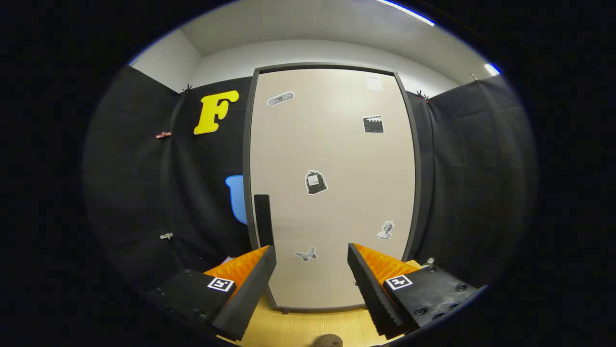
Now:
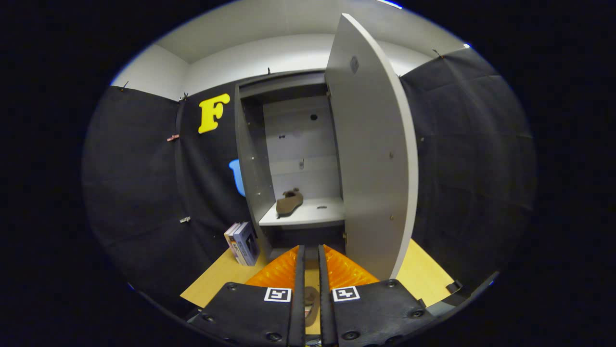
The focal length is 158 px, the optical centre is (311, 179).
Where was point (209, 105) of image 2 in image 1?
[212, 101]
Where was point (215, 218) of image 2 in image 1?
[203, 241]
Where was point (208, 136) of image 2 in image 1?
[204, 140]
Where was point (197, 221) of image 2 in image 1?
[180, 240]
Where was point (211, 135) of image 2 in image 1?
[208, 138]
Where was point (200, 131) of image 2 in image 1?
[196, 132]
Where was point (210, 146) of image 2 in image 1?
[205, 153]
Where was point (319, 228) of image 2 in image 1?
hidden
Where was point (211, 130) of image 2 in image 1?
[210, 133]
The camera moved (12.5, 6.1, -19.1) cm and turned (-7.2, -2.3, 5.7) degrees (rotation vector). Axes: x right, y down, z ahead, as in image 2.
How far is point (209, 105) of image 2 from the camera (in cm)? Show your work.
Same point in image 1: (212, 101)
Lens distortion: too large to triangulate
Depth ≈ 89.2 cm
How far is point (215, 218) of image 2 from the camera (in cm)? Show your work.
Same point in image 1: (203, 241)
Lens distortion: too large to triangulate
Depth ≈ 98.8 cm
